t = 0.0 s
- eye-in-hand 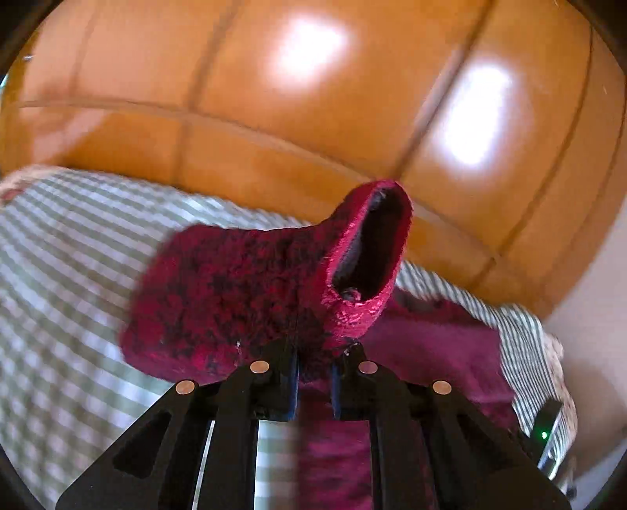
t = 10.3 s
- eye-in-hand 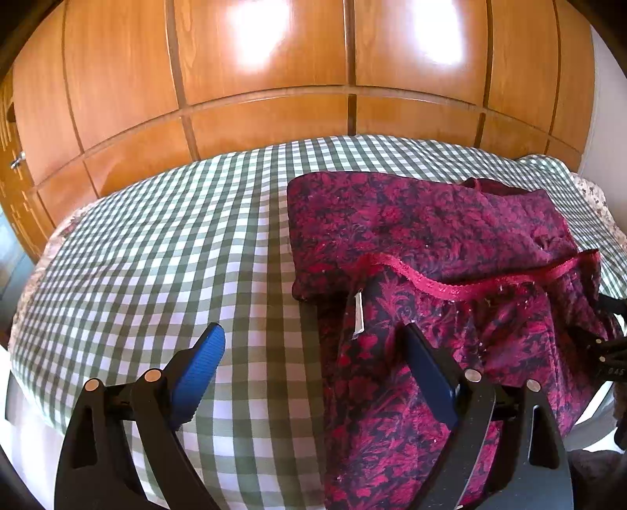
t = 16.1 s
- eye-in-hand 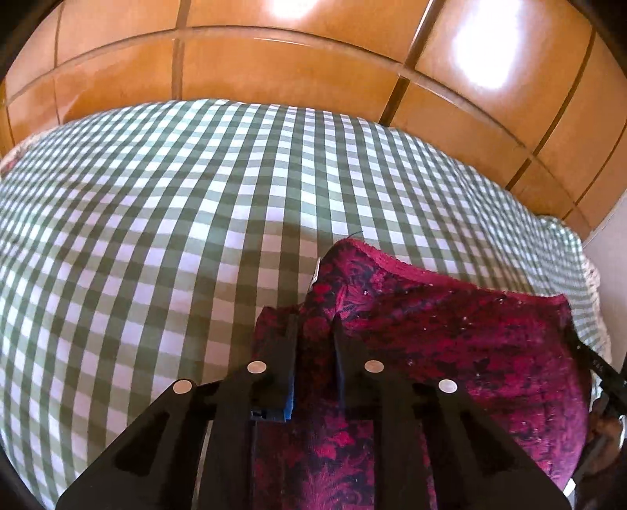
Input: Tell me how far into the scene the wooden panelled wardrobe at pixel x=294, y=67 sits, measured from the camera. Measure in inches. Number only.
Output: 11.5
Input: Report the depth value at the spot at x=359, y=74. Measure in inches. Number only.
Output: 11.8
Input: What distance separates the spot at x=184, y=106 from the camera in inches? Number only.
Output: 10.1
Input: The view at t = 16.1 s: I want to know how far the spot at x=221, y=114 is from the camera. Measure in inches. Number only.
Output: 10.3
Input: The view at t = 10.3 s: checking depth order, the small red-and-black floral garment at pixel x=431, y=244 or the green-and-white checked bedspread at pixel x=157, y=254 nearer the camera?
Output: small red-and-black floral garment
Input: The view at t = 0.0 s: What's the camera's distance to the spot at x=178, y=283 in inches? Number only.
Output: 8.6
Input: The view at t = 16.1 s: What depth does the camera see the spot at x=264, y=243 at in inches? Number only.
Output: 6.6
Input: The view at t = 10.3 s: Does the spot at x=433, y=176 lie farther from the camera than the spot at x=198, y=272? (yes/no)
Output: yes
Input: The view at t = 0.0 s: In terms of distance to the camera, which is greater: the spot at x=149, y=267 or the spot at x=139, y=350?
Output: spot at x=149, y=267
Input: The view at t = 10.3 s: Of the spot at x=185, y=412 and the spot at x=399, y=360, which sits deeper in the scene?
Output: spot at x=399, y=360
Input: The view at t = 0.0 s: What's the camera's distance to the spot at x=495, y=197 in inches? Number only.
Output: 16.6
